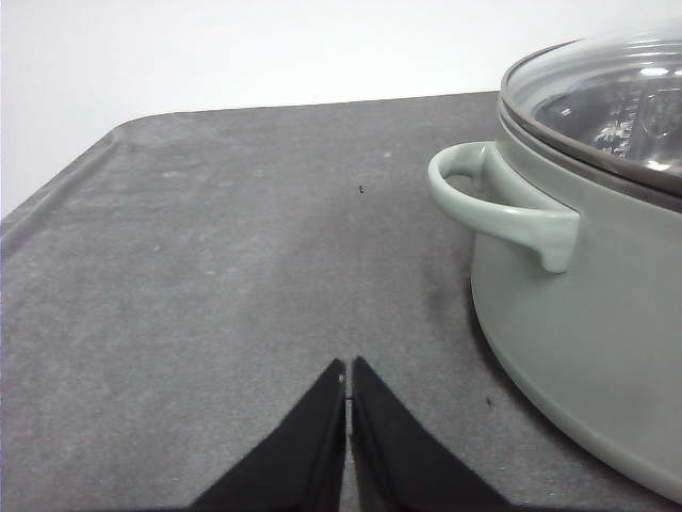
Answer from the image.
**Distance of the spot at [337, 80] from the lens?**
about 701 mm

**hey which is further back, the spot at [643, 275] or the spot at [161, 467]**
the spot at [161, 467]

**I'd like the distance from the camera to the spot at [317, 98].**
about 718 mm

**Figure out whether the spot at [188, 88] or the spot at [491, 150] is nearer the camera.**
the spot at [491, 150]

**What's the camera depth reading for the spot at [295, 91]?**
about 711 mm

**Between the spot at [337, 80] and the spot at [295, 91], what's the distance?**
about 63 mm

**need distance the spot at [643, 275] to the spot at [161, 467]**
about 228 mm

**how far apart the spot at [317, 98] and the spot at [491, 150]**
about 546 mm

